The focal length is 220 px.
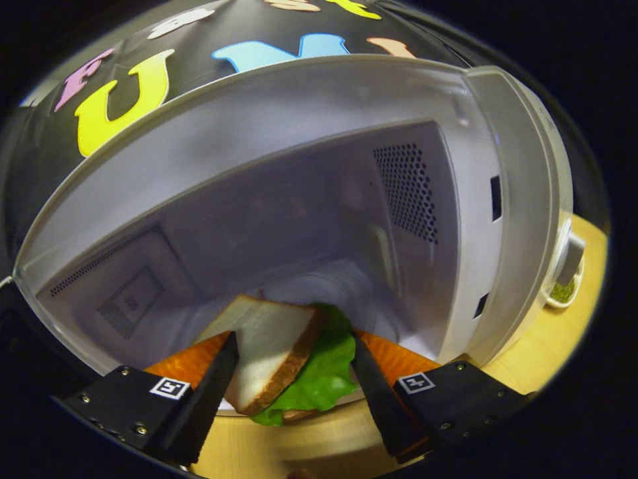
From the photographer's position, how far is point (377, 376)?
0.081 meters

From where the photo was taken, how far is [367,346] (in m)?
0.116

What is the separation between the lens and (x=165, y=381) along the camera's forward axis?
5.3cm

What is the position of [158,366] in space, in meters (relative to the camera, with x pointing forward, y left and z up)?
(0.069, 0.080, -0.076)

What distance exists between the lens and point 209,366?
0.273ft

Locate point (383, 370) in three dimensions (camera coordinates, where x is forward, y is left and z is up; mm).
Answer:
(86, -36, -74)

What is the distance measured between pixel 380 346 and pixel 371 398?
4.1 cm

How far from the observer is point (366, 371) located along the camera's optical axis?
95 mm

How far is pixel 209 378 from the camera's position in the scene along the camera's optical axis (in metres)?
0.071

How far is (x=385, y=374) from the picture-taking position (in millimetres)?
81

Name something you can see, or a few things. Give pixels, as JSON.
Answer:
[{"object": "table", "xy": [550, 346]}, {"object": "microwave", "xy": [285, 199]}, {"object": "sandwich", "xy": [278, 352]}, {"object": "small dish", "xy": [563, 291]}]

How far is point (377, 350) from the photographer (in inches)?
4.32

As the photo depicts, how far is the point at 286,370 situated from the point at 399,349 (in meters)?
0.073
